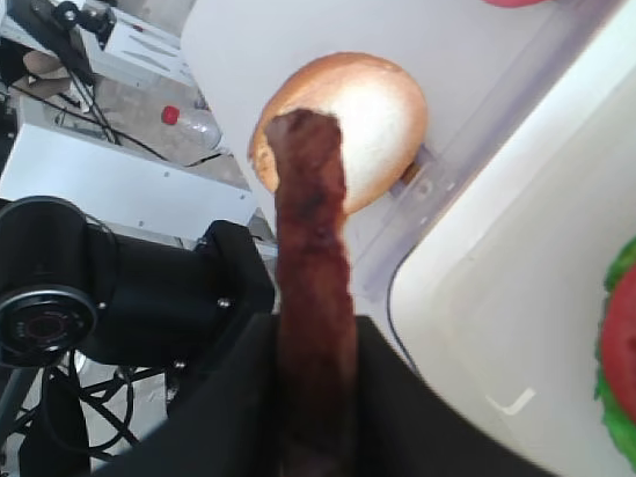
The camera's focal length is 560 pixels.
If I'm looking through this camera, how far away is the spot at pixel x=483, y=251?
Around 28.6 centimeters.

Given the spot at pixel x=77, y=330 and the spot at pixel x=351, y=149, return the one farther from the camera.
The spot at pixel x=77, y=330.

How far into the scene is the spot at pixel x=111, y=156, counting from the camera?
Around 92.2 centimeters.

